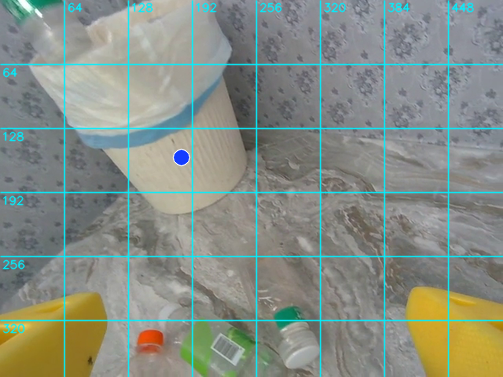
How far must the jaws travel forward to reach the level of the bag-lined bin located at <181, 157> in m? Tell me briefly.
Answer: Around 0.379 m to go.
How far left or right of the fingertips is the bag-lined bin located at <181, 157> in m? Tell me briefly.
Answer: Approximately 0.108 m to the left.
